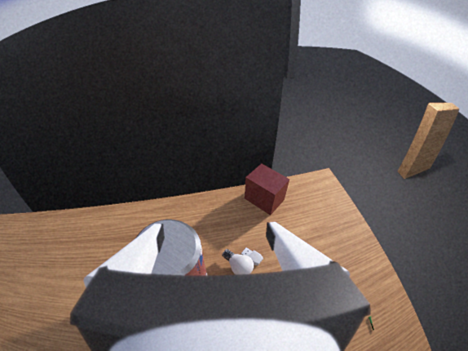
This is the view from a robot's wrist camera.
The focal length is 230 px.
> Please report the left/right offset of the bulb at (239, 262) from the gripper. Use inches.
1.3 in to the right
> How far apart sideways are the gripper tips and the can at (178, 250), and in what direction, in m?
0.031 m to the left
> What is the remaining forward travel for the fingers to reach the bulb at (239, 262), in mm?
111 mm
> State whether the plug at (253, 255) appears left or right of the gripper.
Right
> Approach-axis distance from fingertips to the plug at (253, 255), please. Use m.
0.134 m
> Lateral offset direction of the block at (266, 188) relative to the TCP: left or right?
Right
